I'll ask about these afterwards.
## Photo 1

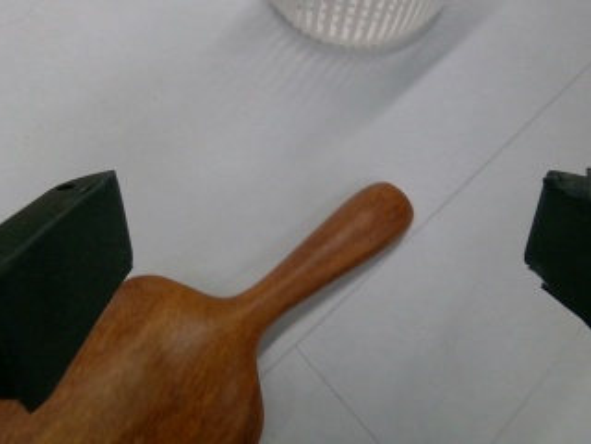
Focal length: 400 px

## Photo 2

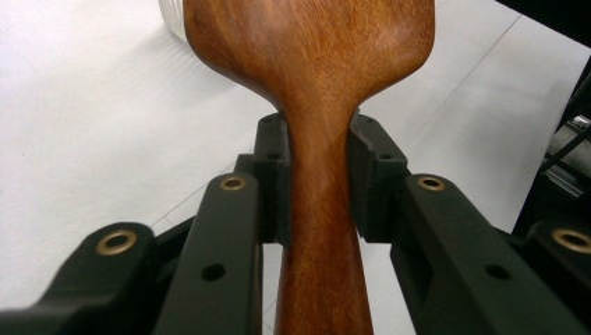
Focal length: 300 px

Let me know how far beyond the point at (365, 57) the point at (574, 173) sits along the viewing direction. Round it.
96 centimeters
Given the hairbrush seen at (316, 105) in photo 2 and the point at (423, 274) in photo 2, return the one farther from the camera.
The hairbrush seen at (316, 105) in photo 2
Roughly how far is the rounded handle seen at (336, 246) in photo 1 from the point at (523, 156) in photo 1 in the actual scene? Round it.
13 centimeters
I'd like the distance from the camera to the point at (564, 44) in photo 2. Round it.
43 centimeters
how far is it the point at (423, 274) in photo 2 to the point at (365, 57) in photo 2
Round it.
7 centimeters
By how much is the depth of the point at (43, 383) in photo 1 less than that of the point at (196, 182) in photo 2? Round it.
16 centimeters
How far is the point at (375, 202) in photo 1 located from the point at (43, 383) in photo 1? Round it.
15 centimeters
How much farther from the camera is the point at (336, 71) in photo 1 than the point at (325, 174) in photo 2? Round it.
14 centimeters
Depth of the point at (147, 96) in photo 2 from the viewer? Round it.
26 centimeters
